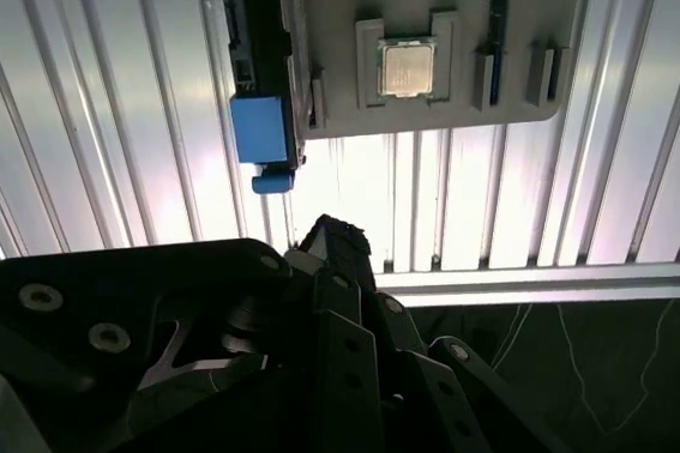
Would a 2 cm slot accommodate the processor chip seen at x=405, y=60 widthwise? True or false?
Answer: false
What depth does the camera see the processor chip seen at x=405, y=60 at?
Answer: about 0.303 m
